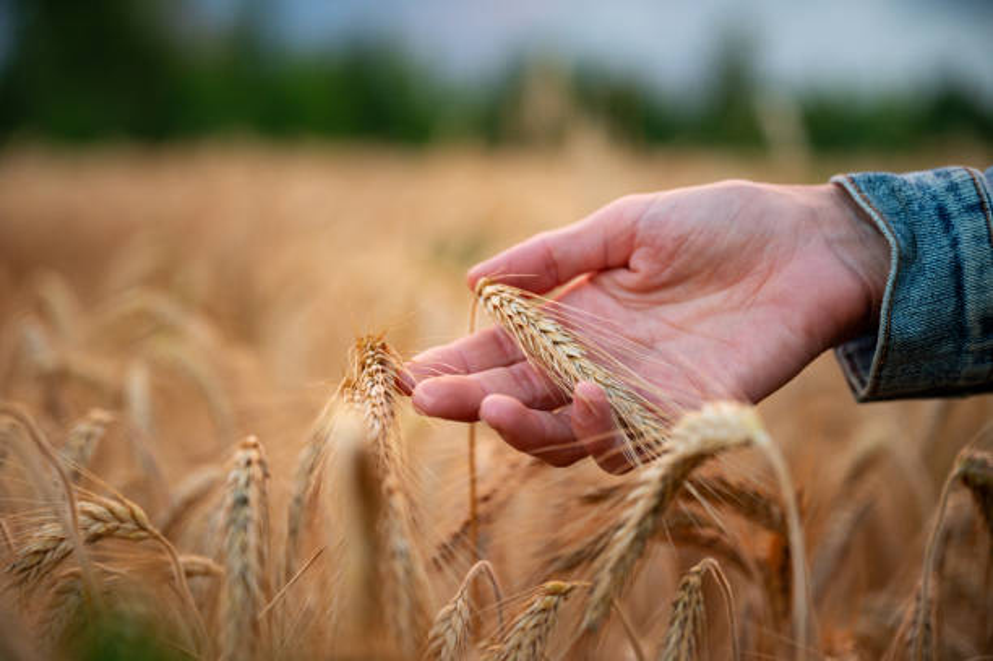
Input: I'm about to grab the dry wheat husk located at [662, 492]. How wide is it, in centimeters?
Output: 1.3 centimeters.
Input: What is the true length of the dry wheat husk located at [662, 492], not its size in pixels?
[1] 5.0 centimeters [2] 8.5 centimeters [3] 14.4 centimeters
Output: [2]
